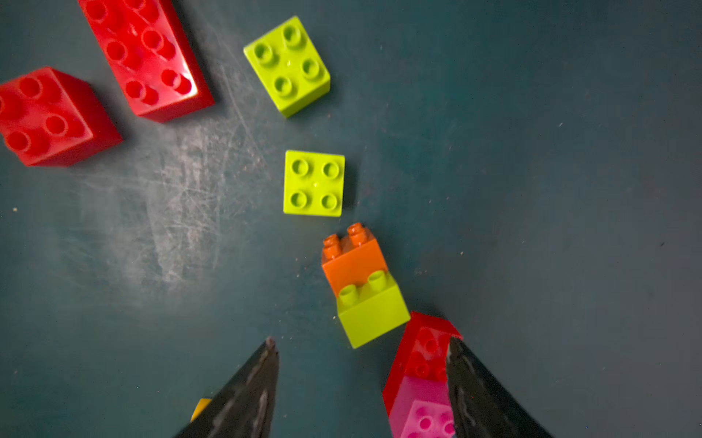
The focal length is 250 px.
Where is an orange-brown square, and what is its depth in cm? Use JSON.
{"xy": [353, 261], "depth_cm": 13.1}
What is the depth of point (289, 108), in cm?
13.7
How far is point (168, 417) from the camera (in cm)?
16.1
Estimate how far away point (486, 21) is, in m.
0.166
